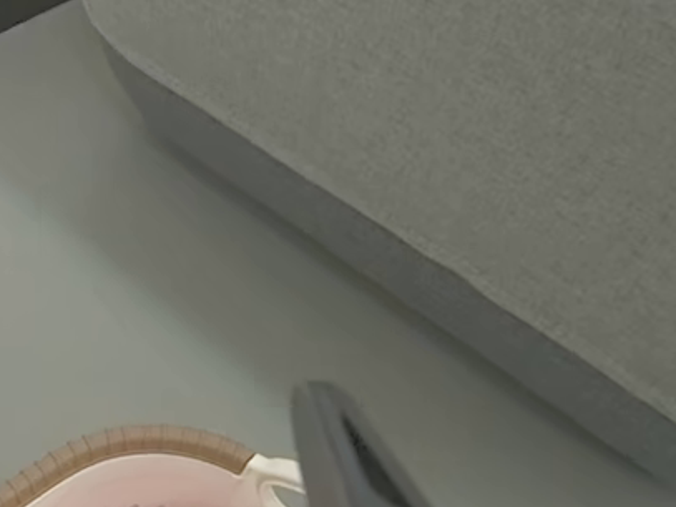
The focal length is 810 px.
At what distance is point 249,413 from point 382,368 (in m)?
0.103

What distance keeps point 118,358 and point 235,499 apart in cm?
23.8

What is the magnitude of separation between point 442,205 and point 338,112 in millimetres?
77

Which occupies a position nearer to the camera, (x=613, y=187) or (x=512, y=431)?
(x=613, y=187)

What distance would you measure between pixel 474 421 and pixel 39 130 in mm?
418

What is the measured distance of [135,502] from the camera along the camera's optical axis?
1.089ft

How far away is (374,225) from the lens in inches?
20.06

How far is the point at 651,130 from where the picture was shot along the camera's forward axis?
0.379m

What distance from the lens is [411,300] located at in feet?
1.822

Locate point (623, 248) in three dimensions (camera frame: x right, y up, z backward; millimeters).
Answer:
(129, 0, -412)

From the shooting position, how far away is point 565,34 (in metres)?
0.381

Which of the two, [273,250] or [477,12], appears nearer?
[477,12]

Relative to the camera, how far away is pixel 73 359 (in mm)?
525

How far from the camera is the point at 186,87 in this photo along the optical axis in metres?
0.537

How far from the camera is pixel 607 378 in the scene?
18.23 inches

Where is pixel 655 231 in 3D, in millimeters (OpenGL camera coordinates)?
(137, 8, -398)

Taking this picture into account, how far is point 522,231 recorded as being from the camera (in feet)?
1.442

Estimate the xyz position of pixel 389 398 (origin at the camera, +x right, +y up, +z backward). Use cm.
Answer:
(3.4, -9.9, -56.2)

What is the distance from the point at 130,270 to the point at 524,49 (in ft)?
1.051

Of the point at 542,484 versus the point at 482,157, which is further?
the point at 542,484

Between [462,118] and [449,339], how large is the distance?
0.729 ft
